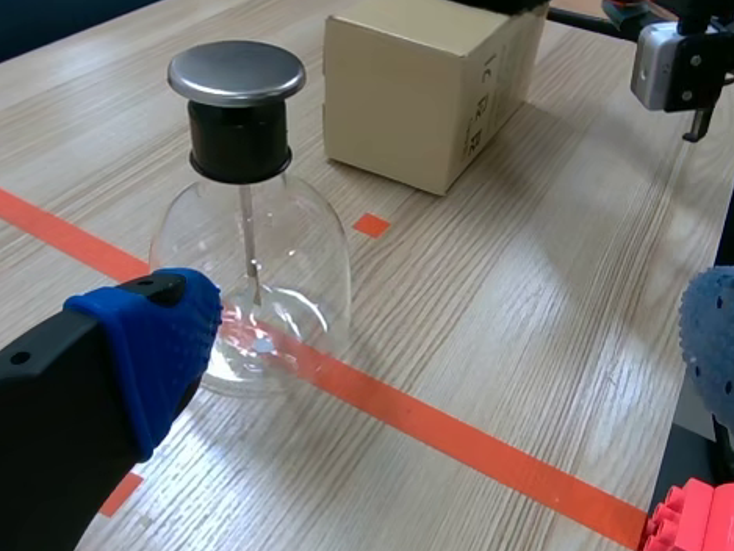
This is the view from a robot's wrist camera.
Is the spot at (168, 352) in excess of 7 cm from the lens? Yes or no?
yes
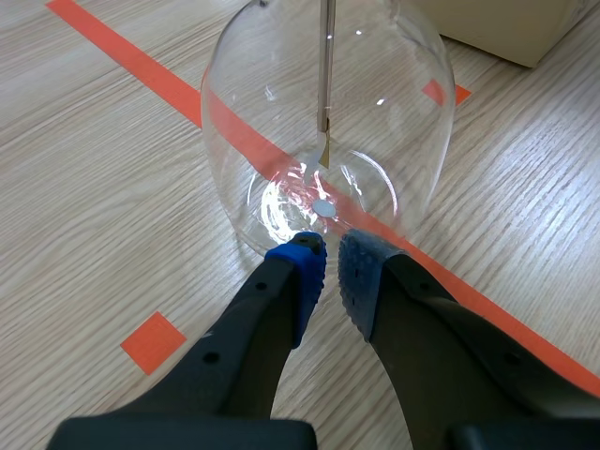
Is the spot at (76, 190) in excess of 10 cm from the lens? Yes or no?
yes
